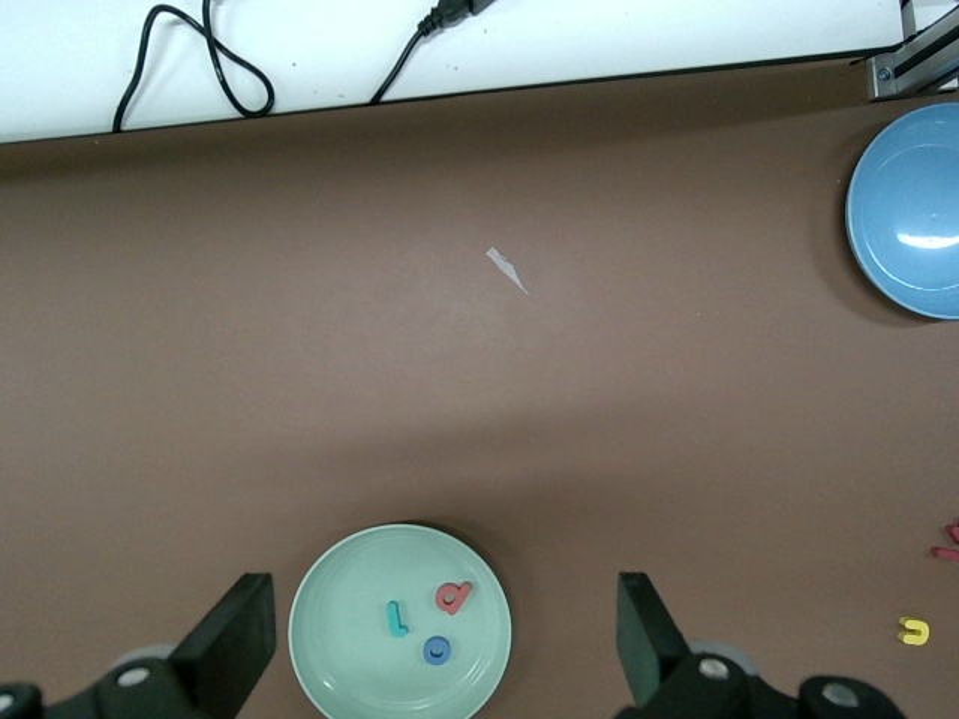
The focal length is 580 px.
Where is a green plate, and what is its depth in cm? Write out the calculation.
Position in the image: (378, 652)
Endpoints: (289, 621), (510, 621)
Size in pixels = 510 - 289 = 221 px
True size ≈ 19.6 cm
Distance = focal length * true size / size in pixels = 580 * 19.6 / 221 = 51.4 cm
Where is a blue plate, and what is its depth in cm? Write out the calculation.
Position in the image: (904, 187)
Endpoints: (902, 117), (902, 304)
Size in pixels = 304 - 117 = 187 px
True size ≈ 17.5 cm
Distance = focal length * true size / size in pixels = 580 * 17.5 / 187 = 54.3 cm
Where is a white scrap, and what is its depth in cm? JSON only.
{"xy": [495, 255], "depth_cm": 54.1}
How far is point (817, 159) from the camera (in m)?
0.550
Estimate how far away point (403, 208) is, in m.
0.538
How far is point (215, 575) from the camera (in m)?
0.534
